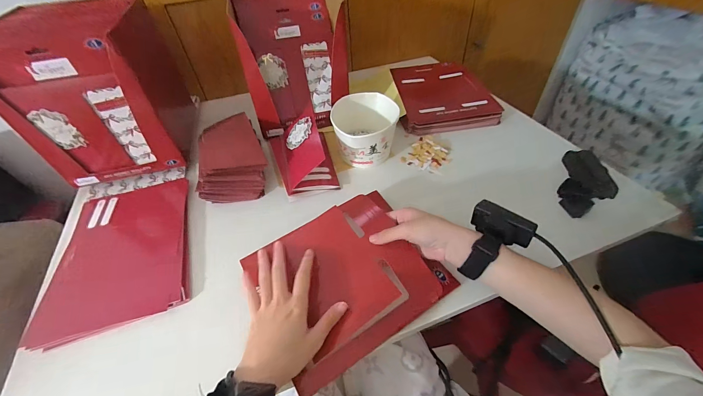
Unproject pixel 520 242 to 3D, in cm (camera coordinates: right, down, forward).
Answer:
(20.1, 5.3, 35.1)

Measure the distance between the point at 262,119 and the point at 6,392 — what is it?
515mm

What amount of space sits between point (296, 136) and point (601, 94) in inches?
46.33

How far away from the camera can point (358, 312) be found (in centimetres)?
35.5

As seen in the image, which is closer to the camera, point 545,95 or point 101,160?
point 101,160

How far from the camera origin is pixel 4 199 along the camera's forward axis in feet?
2.38

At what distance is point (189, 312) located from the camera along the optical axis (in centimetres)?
39.5

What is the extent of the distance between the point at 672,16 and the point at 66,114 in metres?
1.64

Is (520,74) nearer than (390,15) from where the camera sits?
No

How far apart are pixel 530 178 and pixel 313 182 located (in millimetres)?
432

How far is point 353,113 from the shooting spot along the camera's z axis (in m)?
0.58

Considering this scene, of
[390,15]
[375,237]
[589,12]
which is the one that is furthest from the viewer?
[589,12]

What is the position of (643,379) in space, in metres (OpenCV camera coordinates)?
(0.247, 0.153, 0.250)

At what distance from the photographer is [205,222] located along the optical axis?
0.50 metres

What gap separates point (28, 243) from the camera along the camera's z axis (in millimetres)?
605

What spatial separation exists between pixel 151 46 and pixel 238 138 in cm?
24.8

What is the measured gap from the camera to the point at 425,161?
57.6 cm

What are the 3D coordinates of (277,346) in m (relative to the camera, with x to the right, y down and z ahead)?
(-0.077, 0.153, 0.306)

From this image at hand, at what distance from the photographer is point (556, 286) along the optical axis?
30.9cm

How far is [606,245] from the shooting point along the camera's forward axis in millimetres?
451

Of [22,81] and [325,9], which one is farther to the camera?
[325,9]

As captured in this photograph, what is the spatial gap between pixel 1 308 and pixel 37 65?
45.4 centimetres

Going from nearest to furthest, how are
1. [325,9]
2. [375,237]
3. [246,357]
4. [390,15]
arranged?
[246,357] < [375,237] < [325,9] < [390,15]
